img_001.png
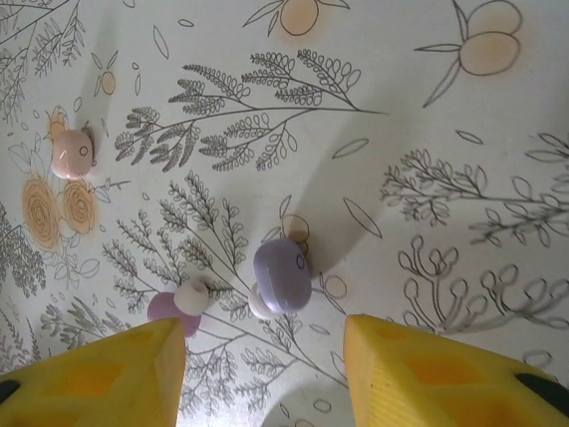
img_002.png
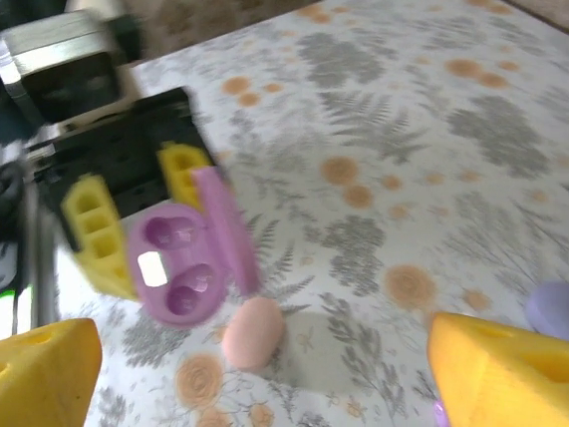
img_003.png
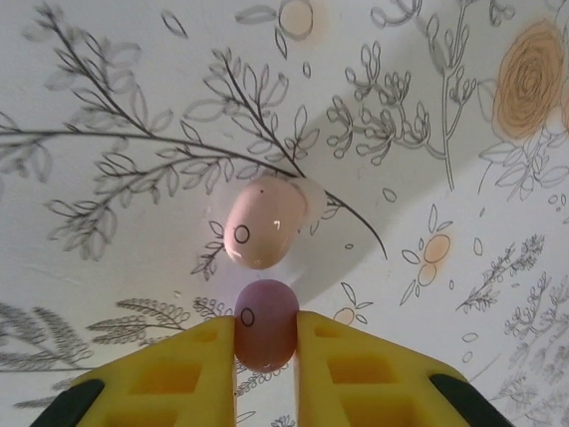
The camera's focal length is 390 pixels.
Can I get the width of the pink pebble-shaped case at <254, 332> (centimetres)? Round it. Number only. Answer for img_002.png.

4

